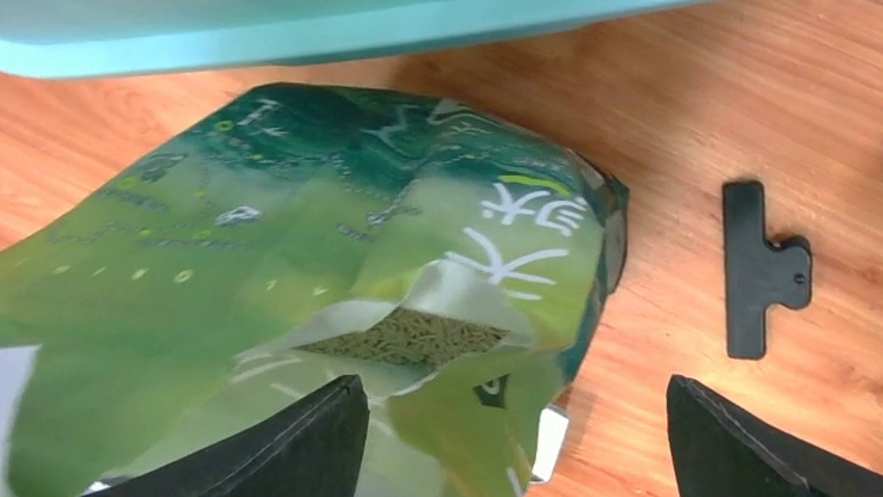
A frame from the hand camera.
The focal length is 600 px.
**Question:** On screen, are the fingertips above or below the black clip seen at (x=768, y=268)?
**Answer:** The fingertips appear below the black clip seen at (x=768, y=268) in the frame.

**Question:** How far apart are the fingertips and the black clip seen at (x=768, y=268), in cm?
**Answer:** Around 22.7 cm, I'd say.

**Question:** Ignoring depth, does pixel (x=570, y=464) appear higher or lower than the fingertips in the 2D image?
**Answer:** In the 2D image, pixel (x=570, y=464) appears lower than the fingertips.

